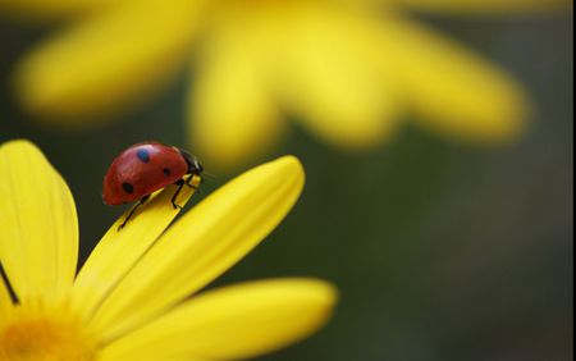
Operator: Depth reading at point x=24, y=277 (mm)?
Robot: I'd say 126 millimeters.
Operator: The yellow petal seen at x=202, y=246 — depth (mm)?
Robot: Its depth is about 119 millimeters.
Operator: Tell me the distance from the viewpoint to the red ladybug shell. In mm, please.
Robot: Estimated at 134 millimeters.
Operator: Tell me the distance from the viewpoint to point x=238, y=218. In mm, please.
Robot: About 118 millimeters.
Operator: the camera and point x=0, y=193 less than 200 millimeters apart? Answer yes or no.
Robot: Yes.
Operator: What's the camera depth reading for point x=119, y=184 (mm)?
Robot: 134 millimeters, roughly.
